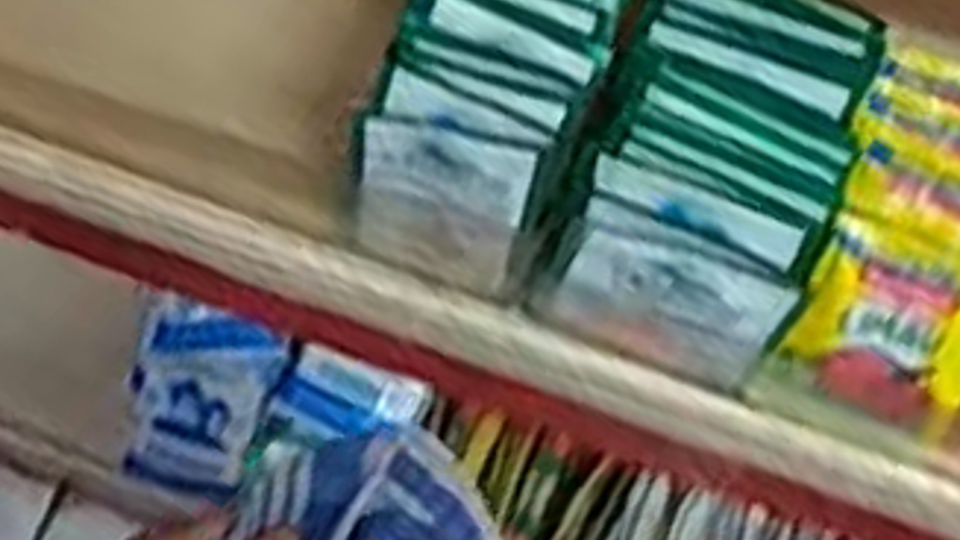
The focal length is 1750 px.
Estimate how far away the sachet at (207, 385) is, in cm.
100.2
